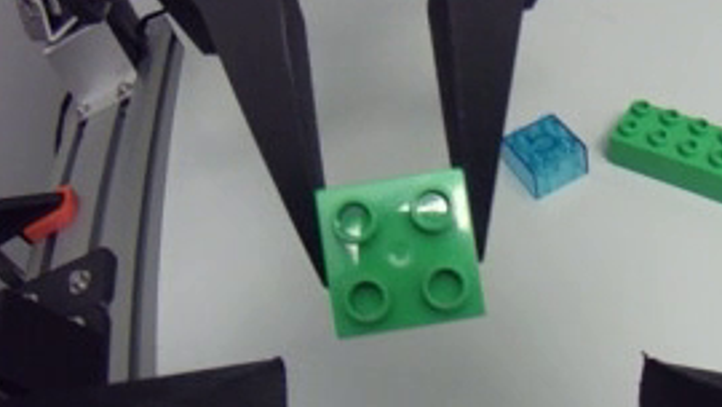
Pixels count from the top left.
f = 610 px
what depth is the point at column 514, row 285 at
I'd estimate 261 mm.
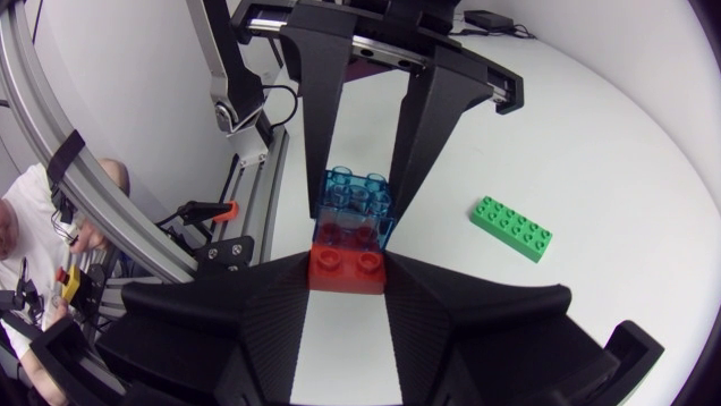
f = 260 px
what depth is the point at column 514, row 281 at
I'd estimate 222 mm.
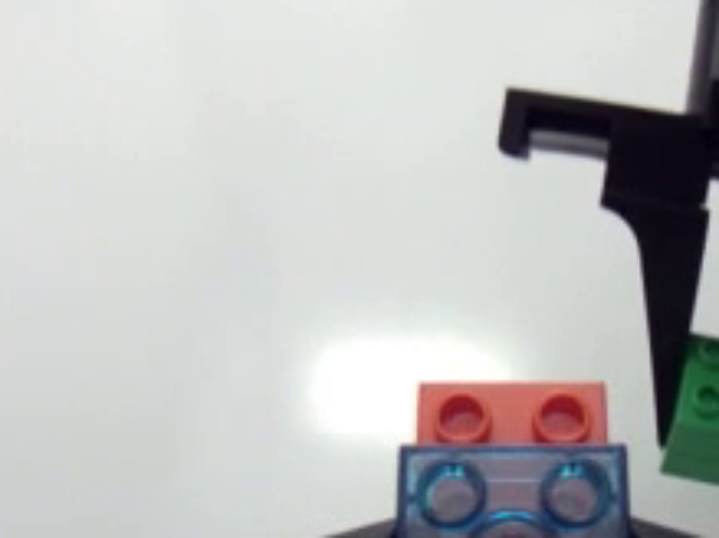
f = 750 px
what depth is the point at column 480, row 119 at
I'd estimate 500 mm.
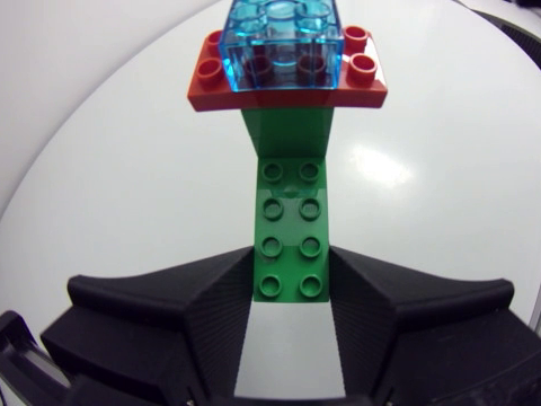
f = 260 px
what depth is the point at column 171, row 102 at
I'd estimate 371 mm.
